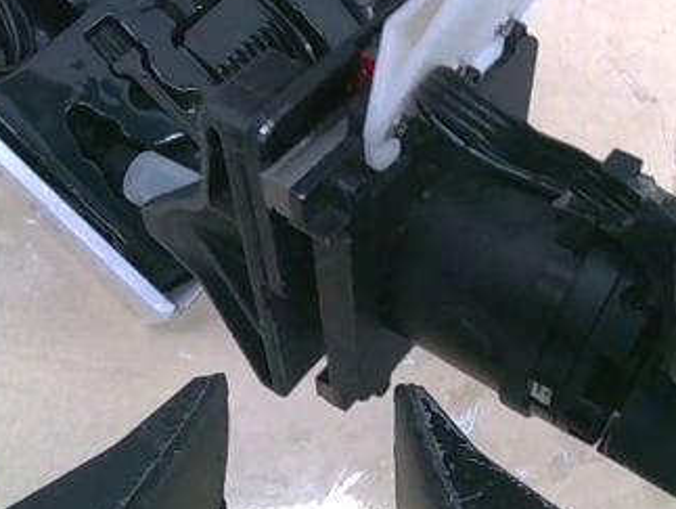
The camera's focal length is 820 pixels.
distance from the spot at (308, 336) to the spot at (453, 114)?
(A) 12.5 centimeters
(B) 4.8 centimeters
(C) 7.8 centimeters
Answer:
C
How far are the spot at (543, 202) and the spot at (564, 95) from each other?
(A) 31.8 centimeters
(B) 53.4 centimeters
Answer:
A
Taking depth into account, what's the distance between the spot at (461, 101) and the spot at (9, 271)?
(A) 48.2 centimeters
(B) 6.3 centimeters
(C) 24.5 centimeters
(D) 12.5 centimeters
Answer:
C
